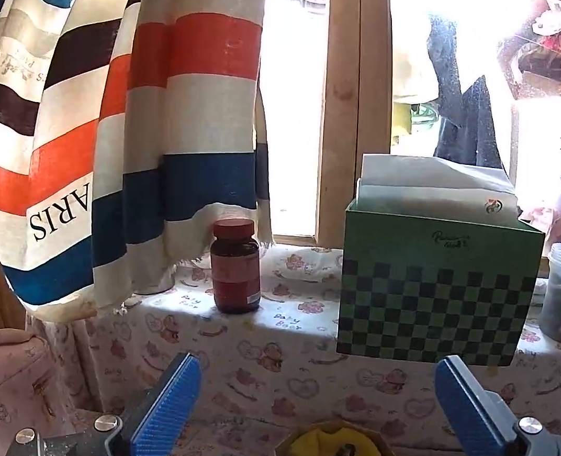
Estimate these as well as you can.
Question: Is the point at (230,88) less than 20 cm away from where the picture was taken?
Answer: No

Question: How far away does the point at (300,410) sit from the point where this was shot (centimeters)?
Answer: Roughly 33.0 cm

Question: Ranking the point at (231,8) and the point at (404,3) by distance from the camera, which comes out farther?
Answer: The point at (404,3)

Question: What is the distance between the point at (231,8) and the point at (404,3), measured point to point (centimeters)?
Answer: Roughly 54.8 cm

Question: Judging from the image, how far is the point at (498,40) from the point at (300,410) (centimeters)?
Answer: Roughly 120.5 cm

